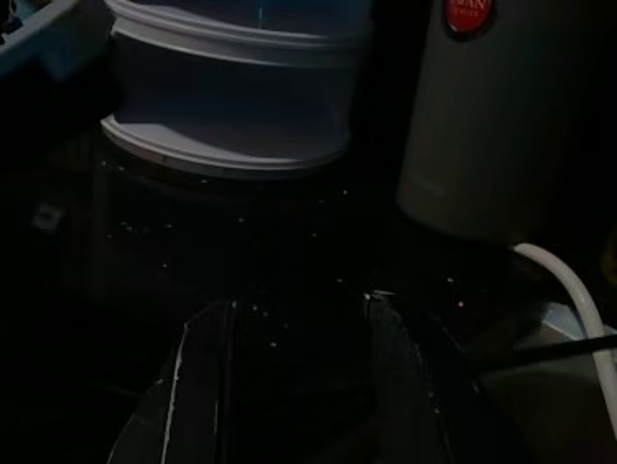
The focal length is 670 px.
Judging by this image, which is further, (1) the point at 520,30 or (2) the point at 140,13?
(2) the point at 140,13

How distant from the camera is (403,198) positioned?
48.1cm

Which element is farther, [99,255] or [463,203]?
[463,203]

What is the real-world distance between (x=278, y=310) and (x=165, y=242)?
8.7cm

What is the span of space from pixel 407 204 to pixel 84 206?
223 mm

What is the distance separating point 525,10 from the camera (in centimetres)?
39.2

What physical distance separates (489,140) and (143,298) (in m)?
0.24

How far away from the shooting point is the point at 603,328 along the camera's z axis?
1.358ft

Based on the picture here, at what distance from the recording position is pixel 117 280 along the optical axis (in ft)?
1.11

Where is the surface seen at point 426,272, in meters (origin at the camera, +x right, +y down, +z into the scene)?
(0.072, 0.024, 0.418)

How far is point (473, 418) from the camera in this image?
0.08 meters

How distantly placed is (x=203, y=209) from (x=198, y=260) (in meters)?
0.07

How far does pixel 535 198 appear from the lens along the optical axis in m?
0.45

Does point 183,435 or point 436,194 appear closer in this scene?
point 183,435

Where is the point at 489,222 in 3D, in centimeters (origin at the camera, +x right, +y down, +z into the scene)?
(11.8, -0.7, 45.0)

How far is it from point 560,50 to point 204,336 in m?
0.37

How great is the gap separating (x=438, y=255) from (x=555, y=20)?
0.513ft

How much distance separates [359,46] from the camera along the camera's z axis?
19.21 inches

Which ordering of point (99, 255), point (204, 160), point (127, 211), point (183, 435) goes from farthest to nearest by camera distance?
point (204, 160) > point (127, 211) > point (99, 255) > point (183, 435)

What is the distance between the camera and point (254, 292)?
1.163ft

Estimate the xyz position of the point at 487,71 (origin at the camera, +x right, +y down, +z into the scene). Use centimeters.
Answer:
(10.8, -9.9, 41.3)

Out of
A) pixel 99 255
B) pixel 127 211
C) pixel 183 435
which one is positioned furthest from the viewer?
pixel 127 211

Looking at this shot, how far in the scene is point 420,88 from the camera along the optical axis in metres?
0.46
